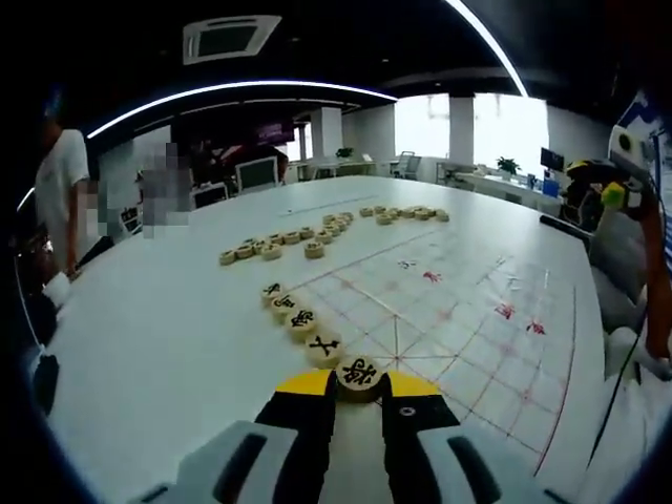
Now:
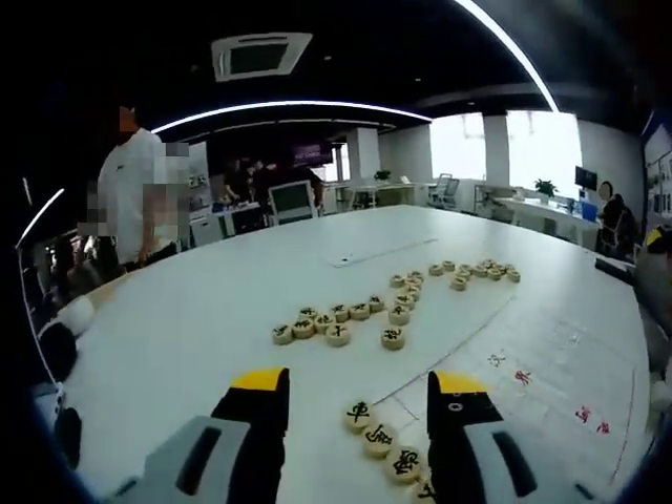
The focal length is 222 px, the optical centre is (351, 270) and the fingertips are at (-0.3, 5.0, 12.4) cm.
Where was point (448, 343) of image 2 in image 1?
[363, 254]
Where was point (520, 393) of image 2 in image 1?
[427, 286]
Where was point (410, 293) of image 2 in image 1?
[336, 224]
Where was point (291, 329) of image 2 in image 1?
[234, 252]
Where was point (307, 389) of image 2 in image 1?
[235, 285]
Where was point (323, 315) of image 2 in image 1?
[261, 240]
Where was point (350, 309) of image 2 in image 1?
[283, 235]
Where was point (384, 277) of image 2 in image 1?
[320, 218]
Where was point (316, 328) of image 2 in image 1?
[254, 249]
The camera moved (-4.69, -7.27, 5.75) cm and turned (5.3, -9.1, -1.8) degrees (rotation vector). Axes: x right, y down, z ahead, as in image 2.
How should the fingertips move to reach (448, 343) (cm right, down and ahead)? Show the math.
In image 1: (363, 254)
Lens distortion: too large to triangulate
Depth by eye ≈ 21.3 cm
Right of the camera ≈ 10.5 cm
Down from the camera ≈ 7.9 cm
Offset = (right, down, depth) − fingertips = (10.5, 7.9, 21.3) − (-0.3, 5.0, 12.4) = (10.8, 2.9, 8.9) cm
Between the fingers? no
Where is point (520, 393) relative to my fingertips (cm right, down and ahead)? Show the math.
In image 1: (427, 286)
Lens distortion: too large to triangulate
Depth by eye ≈ 13.2 cm
Right of the camera ≈ 15.2 cm
Down from the camera ≈ 11.1 cm
Offset = (right, down, depth) − fingertips = (15.2, 11.1, 13.2) − (-0.3, 5.0, 12.4) = (15.5, 6.1, 0.8) cm
Between the fingers? no
